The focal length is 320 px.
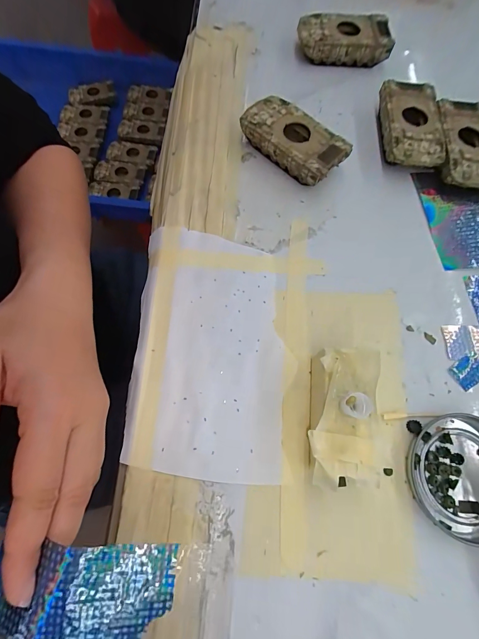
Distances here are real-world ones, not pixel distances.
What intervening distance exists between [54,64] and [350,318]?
0.83 m

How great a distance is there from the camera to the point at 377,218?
0.29 m

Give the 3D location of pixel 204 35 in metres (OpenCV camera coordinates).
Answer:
(-0.039, -0.315, 0.362)

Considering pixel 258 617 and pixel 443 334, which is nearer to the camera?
pixel 258 617

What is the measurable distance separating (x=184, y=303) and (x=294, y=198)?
140 millimetres

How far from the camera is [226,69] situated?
336 mm

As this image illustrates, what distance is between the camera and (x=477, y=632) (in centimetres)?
18.7

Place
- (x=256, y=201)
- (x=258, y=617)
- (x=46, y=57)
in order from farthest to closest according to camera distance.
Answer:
(x=46, y=57), (x=256, y=201), (x=258, y=617)

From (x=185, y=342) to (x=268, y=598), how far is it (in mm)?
169

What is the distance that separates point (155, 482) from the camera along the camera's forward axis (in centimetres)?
20.5

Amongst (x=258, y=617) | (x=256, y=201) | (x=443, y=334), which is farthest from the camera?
(x=256, y=201)

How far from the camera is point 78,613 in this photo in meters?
0.14

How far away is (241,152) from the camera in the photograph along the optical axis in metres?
0.31

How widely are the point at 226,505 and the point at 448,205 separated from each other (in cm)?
31.1

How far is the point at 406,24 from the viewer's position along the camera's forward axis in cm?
42.2

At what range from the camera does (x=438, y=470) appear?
0.22 metres

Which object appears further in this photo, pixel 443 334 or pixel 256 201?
pixel 256 201

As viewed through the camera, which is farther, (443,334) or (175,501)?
(443,334)

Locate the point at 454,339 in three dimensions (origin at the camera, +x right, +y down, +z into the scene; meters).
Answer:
(0.171, 0.016, 0.252)

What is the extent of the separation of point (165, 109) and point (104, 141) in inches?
5.74

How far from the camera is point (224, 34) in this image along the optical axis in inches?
14.30

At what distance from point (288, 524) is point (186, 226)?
0.23 metres

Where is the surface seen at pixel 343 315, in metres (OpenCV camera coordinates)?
(0.083, -0.003, 0.256)
